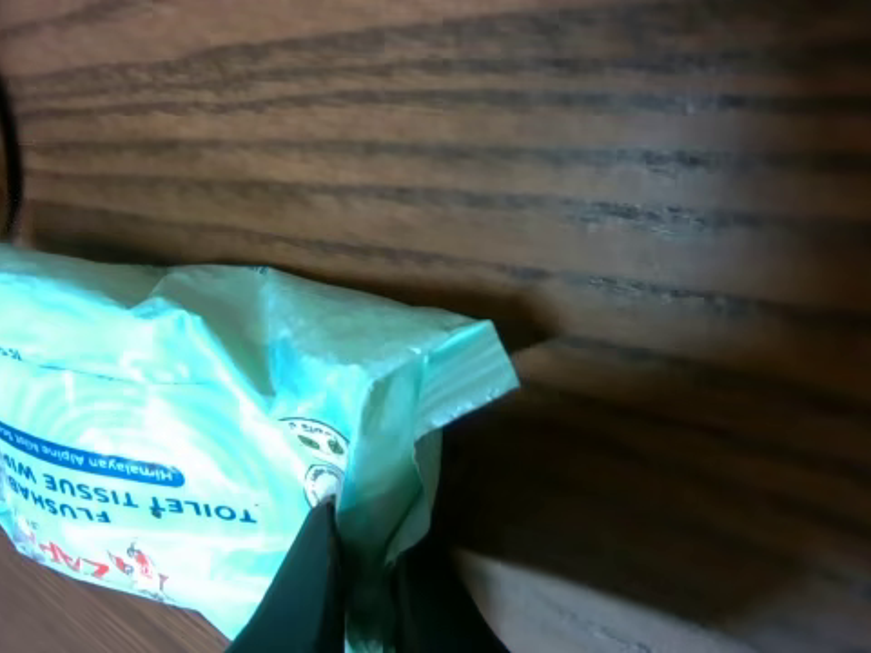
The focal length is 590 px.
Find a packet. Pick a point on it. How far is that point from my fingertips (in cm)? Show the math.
Where the fingertips would meet: pixel (378, 540), depth ≈ 9.5 cm
Packet: pixel (209, 396), depth ≈ 9.1 cm
Ahead = object depth − fingertip depth = 9.1 − 9.5 = -0.4 cm
Right of the fingertips ≈ -2.6 cm
Down from the fingertips ≈ -2.4 cm
Distance = √(ahead² + right² + down²) = √((-0.4)² + (-2.6)² + (-2.4)²) = 3.6 cm
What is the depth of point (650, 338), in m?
0.07
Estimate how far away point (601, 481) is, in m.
0.08
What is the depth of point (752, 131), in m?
0.06
